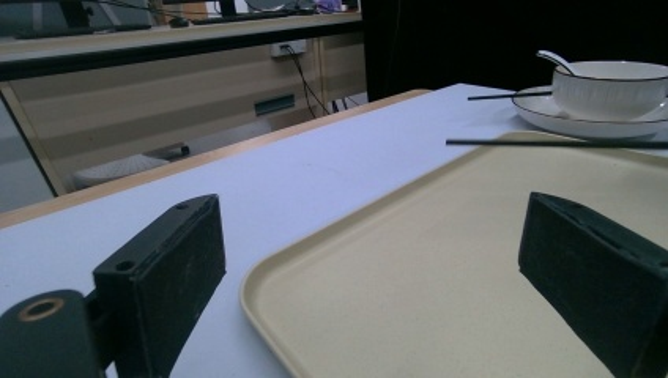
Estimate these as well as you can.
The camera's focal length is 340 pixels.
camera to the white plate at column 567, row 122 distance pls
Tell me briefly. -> Maybe 38.2 centimetres.
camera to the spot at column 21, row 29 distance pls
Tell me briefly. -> Maybe 146.4 centimetres.
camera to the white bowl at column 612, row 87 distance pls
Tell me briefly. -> Maybe 35.9 centimetres.
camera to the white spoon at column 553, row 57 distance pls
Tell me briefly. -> Maybe 43.0 centimetres.
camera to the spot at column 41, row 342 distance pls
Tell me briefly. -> Maybe 5.0 centimetres.
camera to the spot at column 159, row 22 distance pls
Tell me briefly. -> Maybe 158.5 centimetres.
